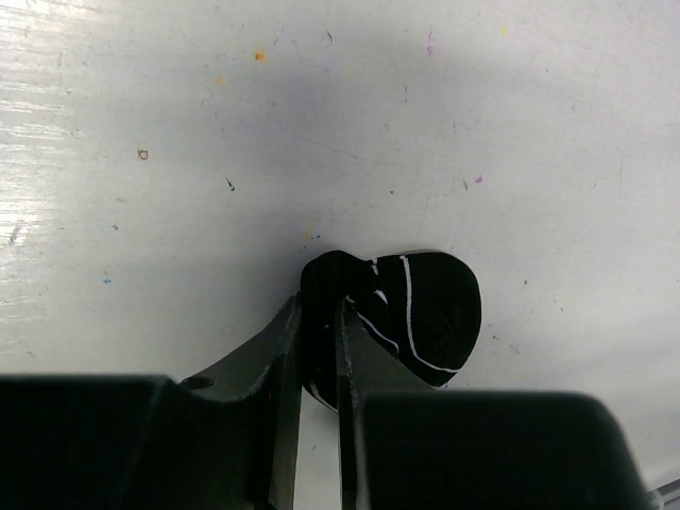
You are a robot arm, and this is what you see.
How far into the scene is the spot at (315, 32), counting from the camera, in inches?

approximately 4.8 in

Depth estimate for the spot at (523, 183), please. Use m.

approximately 0.180 m

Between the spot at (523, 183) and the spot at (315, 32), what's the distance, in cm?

approximately 11.0 cm

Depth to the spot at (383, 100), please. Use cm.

approximately 14.0 cm

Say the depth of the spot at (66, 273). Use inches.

approximately 4.7 in

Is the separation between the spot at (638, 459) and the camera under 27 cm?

nope

